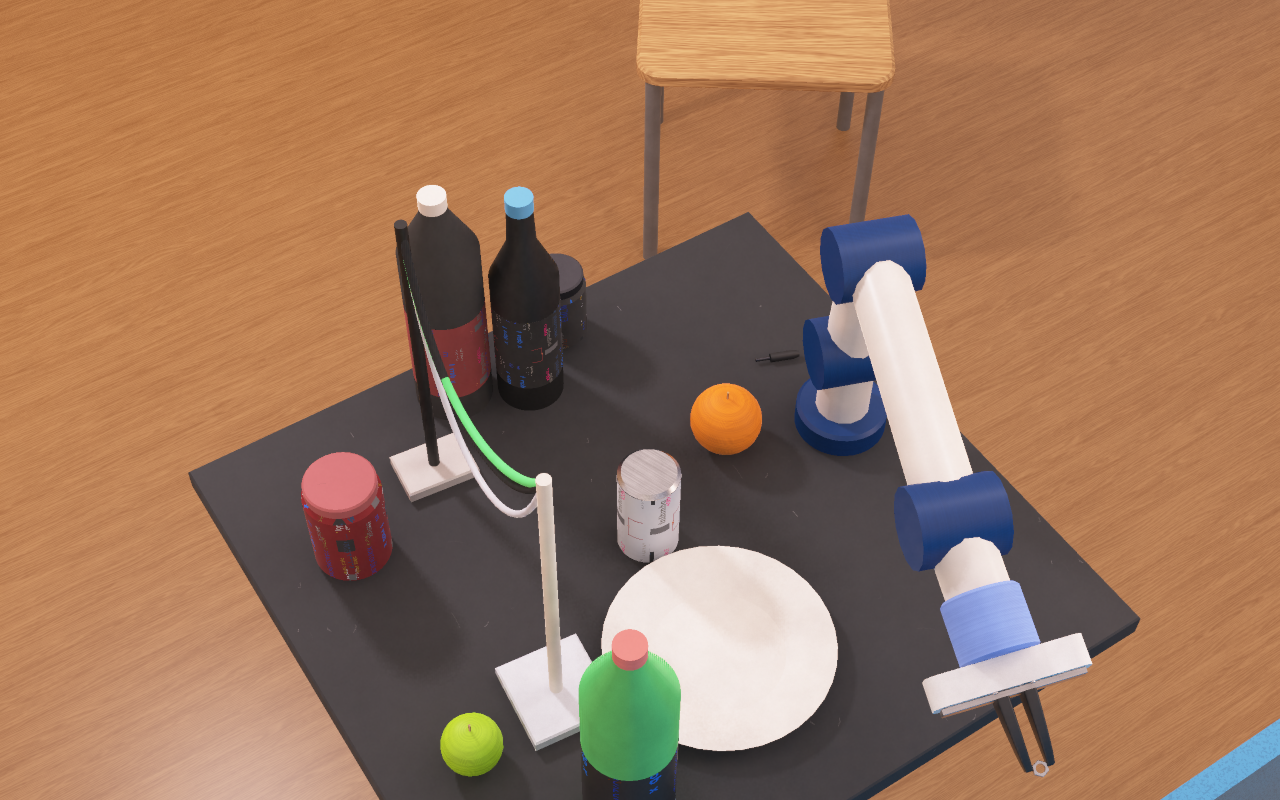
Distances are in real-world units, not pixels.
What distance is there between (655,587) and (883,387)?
1.120 feet

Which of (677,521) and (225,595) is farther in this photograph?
(225,595)

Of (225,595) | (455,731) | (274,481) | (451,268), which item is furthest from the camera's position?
(225,595)

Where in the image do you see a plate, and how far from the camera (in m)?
(732, 642), 1.764 m

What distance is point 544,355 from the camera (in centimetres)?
189.2

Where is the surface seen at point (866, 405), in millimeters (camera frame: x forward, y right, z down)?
(1900, 250, 6)

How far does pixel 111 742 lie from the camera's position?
261.3 cm

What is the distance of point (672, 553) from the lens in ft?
5.95

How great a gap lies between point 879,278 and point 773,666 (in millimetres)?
408

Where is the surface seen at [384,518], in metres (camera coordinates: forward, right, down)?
(1.776, -0.264, 0.122)

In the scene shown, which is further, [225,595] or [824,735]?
[225,595]

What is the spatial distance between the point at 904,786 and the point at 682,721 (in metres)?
0.98

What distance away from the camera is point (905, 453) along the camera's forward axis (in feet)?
5.21

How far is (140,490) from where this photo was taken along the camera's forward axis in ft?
9.55

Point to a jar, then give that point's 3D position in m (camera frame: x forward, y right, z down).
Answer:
[346,516], at (1.723, -0.294, 0.117)

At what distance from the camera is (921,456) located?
1569mm

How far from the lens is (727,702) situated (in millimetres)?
1721

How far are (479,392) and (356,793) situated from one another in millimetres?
901

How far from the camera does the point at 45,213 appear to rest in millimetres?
3322
